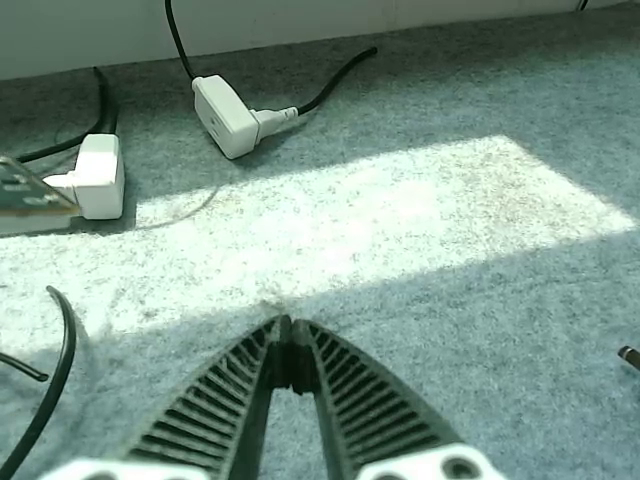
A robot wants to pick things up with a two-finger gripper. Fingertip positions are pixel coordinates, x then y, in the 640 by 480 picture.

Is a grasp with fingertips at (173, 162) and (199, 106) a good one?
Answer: No

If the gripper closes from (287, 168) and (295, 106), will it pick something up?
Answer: No

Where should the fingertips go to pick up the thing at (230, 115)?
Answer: [[175, 126], [300, 134]]

